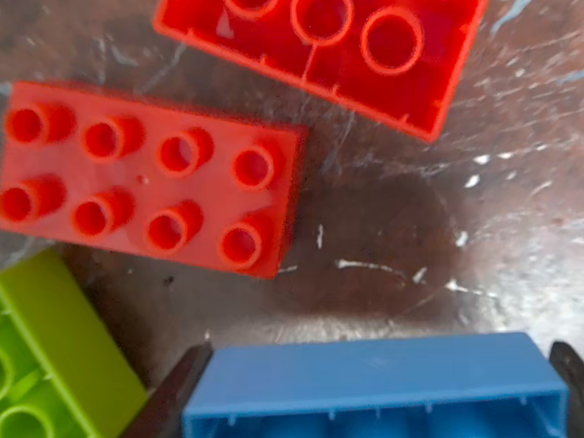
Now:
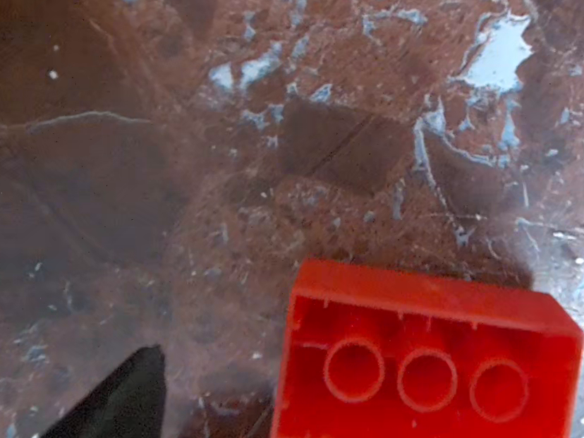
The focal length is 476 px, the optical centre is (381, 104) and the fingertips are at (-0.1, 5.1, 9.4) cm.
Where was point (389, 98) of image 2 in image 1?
out of view
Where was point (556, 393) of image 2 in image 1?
[446, 57]
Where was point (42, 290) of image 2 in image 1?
out of view
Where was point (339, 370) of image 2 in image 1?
out of view
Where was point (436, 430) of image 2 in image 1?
[322, 63]
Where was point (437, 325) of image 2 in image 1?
out of view
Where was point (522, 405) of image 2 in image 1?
[410, 62]
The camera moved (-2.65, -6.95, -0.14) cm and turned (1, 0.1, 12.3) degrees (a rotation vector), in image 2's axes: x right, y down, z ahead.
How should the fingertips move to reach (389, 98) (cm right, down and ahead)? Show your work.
Same point in image 1: out of view, so can't triangulate
Estimated depth ≈ 12.3 cm
Right of the camera = (x − centre x) × depth ÷ focal length = (389 − 381) × 12.3 ÷ 476 = 0.2 cm
Down from the camera = (y − centre y) × depth ÷ focal length = (98 − 104) × 12.3 ÷ 476 = -0.2 cm
Offset = (right, down, depth) − fingertips = (0.2, -0.2, 12.3) − (-0.1, 5.1, 9.4) = (0.3, -5.3, 2.9) cm
Between the fingers? no
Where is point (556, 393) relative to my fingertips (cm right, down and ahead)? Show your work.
Same point in image 1: (446, 57)
Lens distortion: small
Without the rotation = (446, 57) rotated by (-1, -0.1, -12.3) degrees = (434, 53)
Parallax in y = 53 − 393 = -340 px
Pixels from centre = 53 − 104 = -51 px
Depth = (focal length × move down − pixels from centre × move ahead) ÷ parallax = (476 × (-6.95) − (-51) × (-0.14)) ÷ (-340) = (-3308.2 − 7.14) ÷ (-340) = -3315.34 ÷ (-340) = 9.8 cm
Right of the camera ≈ 3.6 cm
Down from the camera ≈ 5.5 cm
Offset = (right, down, depth) − fingertips = (3.6, 5.5, 9.8) − (-0.1, 5.1, 9.4) = (3.7, 0.4, 0.4) cm
Between the fingers? maybe
